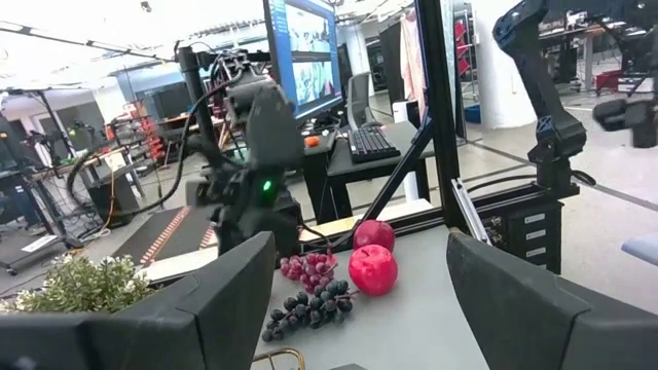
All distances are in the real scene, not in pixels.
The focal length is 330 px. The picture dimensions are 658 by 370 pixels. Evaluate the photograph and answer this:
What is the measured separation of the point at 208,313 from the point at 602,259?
7.091ft

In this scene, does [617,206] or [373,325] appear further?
[617,206]

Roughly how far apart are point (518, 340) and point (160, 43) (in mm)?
5139

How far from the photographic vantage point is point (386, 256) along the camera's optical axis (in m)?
0.544

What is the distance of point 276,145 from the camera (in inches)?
14.19

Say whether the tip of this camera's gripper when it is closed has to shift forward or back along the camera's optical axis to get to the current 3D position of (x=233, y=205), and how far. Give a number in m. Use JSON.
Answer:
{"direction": "forward", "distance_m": 0.296}

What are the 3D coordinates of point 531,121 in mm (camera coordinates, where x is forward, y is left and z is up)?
(3965, -2387, 795)

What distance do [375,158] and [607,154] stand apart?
2.855 meters

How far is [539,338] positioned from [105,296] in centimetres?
45.3

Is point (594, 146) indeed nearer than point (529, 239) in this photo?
No

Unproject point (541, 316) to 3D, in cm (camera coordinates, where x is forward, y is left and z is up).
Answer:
(6.5, -4.2, -2.5)

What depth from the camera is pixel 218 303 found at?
65 millimetres

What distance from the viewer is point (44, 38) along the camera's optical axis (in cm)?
383.4

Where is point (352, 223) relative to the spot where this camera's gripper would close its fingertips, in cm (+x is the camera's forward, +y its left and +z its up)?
(69.2, -3.8, -6.6)

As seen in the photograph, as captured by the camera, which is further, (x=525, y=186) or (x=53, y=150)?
(x=53, y=150)

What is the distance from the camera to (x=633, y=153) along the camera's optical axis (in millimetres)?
2731

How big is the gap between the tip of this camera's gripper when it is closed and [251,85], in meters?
0.390

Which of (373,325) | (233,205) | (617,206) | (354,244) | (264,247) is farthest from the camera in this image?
(617,206)

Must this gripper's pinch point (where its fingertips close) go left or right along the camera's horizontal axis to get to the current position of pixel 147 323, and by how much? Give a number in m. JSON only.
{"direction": "left", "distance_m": 0.035}

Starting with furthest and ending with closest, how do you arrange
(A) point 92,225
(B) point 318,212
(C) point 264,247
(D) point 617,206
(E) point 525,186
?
(A) point 92,225, (D) point 617,206, (B) point 318,212, (E) point 525,186, (C) point 264,247

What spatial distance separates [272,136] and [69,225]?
4.426 metres

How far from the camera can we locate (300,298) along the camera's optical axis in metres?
0.530

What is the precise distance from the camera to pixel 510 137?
3732 millimetres

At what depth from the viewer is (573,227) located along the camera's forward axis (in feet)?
6.498

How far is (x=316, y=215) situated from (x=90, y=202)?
3645 mm

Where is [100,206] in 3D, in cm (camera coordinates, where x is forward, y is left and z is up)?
(373.0, 261.8, -20.4)

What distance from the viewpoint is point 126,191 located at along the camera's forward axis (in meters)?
3.925
